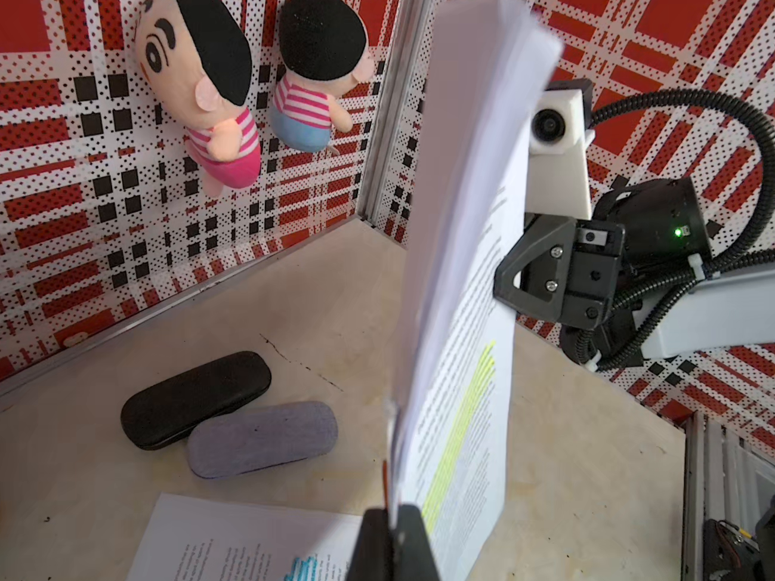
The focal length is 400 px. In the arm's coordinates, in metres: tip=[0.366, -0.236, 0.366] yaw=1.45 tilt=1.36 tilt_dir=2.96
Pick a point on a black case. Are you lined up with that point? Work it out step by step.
Black case: pixel (204, 392)
Spot straight below the gripper: (388, 528)
Gap right in the image ≈ -0.139 m
Gap up in the image ≈ 0.250 m
Image right, in the arm's axes = (cos(yaw), sin(yaw)) = (cos(1.45), sin(1.45)) = (0.121, 0.993)
Image up, in the arm's axes = (-sin(yaw), cos(yaw)) = (-0.993, 0.121)
Move = gap right × image right + gap up × image up = -0.139 × (0.121, 0.993) + 0.250 × (-0.993, 0.121) = (-0.265, -0.108) m
Goal = tip + move = (0.366, -0.236) + (-0.265, -0.108) = (0.101, -0.344) m
Distance to move = √((-0.265)² + (-0.108)²) = 0.286 m
Lined up (within 0.02 m)? 0.286 ≥ 0.02, so no
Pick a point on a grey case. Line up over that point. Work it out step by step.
Grey case: pixel (248, 440)
Spot straight below the gripper: (388, 528)
Gap right in the image ≈ -0.078 m
Gap up in the image ≈ 0.201 m
Image right, in the arm's axes = (cos(yaw), sin(yaw)) = (cos(1.45), sin(1.45)) = (0.121, 0.993)
Image up, in the arm's axes = (-sin(yaw), cos(yaw)) = (-0.993, 0.121)
Move = gap right × image right + gap up × image up = -0.078 × (0.121, 0.993) + 0.201 × (-0.993, 0.121) = (-0.209, -0.053) m
Goal = tip + move = (0.366, -0.236) + (-0.209, -0.053) = (0.157, -0.289) m
Distance to move = √((-0.209)² + (-0.053)²) = 0.216 m
Already lined up (within 0.02 m)? 0.216 ≥ 0.02, so no
